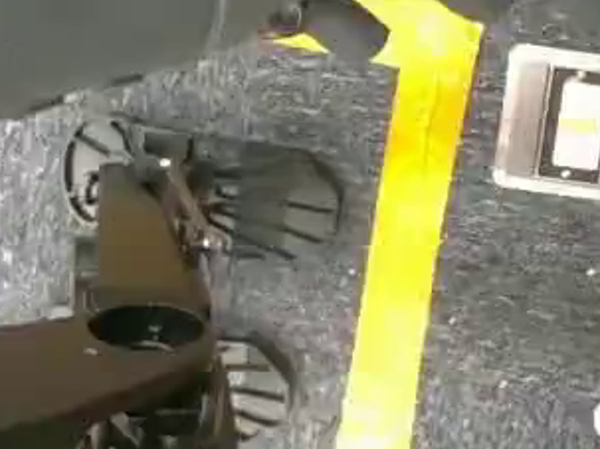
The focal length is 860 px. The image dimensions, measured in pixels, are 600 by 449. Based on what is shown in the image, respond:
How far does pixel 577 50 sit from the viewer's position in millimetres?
655

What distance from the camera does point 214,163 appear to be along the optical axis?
2.486 feet

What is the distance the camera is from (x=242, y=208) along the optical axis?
0.761 m

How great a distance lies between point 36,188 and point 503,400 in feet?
1.493

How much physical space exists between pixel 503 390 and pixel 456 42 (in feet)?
1.000

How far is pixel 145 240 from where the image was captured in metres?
0.514

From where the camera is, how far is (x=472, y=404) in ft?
2.474

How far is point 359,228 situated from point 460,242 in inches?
3.45

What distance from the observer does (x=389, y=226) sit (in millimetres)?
737

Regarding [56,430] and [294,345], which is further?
[294,345]

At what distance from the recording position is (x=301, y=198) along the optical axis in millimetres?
748

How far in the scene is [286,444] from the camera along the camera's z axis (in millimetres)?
815

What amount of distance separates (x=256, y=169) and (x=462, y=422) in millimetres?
286

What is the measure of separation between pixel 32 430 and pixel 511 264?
0.487 meters

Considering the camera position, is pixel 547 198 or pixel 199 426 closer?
pixel 199 426

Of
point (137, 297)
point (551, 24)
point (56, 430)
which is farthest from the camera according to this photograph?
point (551, 24)

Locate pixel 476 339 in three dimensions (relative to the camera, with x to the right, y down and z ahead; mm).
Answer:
(154, 100, 739)

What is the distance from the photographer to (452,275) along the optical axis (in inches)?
28.81

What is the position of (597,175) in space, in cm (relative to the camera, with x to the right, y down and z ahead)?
(24.2, -4.0, 67.3)

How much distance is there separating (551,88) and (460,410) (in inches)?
11.66

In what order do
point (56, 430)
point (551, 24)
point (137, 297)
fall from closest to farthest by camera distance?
1. point (56, 430)
2. point (137, 297)
3. point (551, 24)

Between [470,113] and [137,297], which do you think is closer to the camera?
[137,297]

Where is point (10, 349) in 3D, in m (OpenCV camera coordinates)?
(-0.105, 0.046, 0.356)
